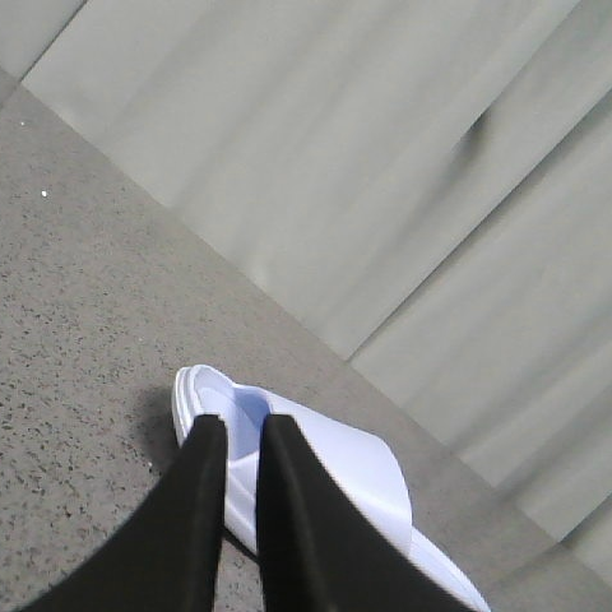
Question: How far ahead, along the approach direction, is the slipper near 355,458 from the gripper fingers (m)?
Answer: 0.169 m or so.

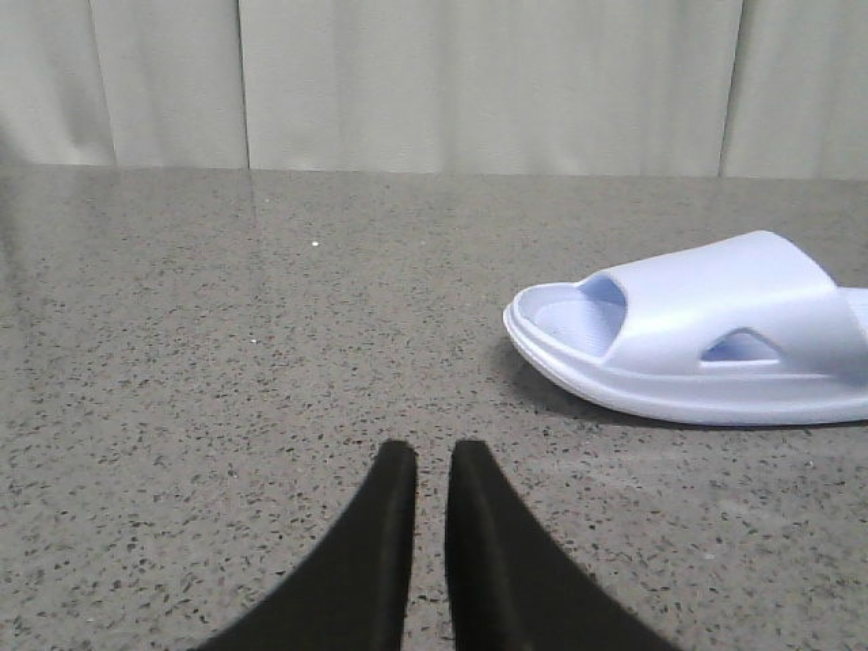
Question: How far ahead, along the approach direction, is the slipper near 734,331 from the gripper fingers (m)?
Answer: 0.140 m or so.

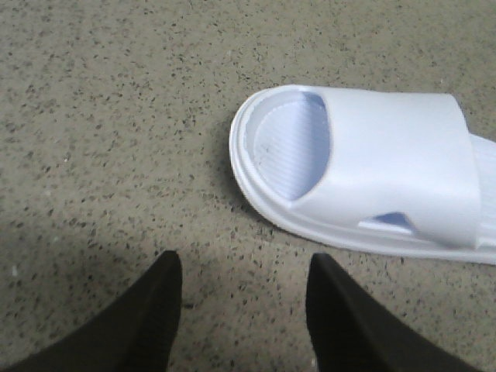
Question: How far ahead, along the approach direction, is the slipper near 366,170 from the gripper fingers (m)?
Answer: 0.081 m or so.

